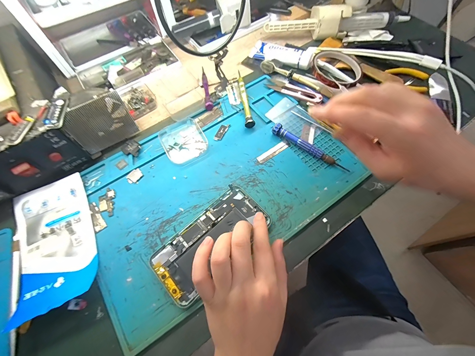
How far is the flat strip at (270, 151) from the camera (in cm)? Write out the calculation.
Edges: (257, 161), (286, 143)
Physical size parallel to the image plane ≈ 5.2 cm
Apparent size = √((286 - 257)² + (161 - 143)²) = 34 px
Focal length ≈ 220 px
Depth = focal length · physical size / apparent size = 220 · 5.2 / 34 = 33.6 cm
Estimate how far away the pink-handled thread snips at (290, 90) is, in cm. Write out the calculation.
Edges: (268, 82), (321, 101)
Physical size parallel to the image plane ≈ 9.7 cm
Apparent size = √((321 - 268)² + (101 - 82)²) = 56 px
Depth = focal length · physical size / apparent size = 220 · 9.7 / 56 = 38.1 cm
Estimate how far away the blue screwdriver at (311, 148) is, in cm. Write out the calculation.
Edges: (275, 124), (348, 171)
Physical size parallel to the image plane ≈ 12.9 cm
Apparent size = √((348 - 275)² + (171 - 124)²) = 87 px
Depth = focal length · physical size / apparent size = 220 · 12.9 / 87 = 32.6 cm
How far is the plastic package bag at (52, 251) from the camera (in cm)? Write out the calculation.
Edges: (78, 173), (6, 331)
Physical size parallel to the image plane ≈ 21.5 cm
Apparent size = √((78 - 6)² + (331 - 173)²) = 174 px
Depth = focal length · physical size / apparent size = 220 · 21.5 / 174 = 27.2 cm
